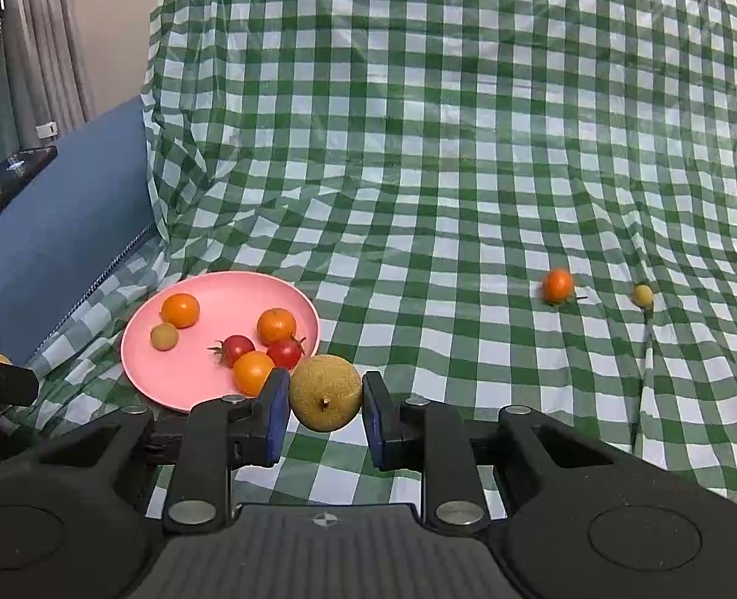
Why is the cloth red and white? It's actually green and white.
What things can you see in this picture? Gripper, round fruits, tomatoes, plate, checkered cloth, curtain
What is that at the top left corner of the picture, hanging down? A grey curtain
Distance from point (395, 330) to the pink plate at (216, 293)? 20.1 cm
